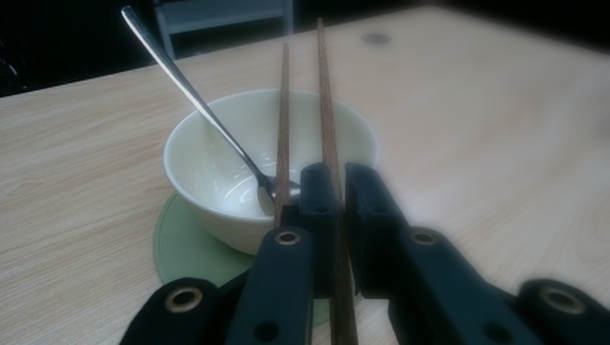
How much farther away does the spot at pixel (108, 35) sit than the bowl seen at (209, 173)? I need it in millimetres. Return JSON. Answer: {"estimate_mm": 1151}
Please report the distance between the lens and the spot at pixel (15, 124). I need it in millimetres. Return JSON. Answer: {"estimate_mm": 303}
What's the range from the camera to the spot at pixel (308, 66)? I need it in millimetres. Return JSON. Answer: {"estimate_mm": 417}
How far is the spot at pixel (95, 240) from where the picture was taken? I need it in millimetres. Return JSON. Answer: {"estimate_mm": 209}
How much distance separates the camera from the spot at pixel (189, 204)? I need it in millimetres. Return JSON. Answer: {"estimate_mm": 151}
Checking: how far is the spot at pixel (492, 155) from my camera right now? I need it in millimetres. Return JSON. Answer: {"estimate_mm": 285}
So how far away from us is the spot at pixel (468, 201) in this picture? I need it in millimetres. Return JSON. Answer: {"estimate_mm": 242}
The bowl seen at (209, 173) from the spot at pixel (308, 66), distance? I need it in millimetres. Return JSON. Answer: {"estimate_mm": 259}
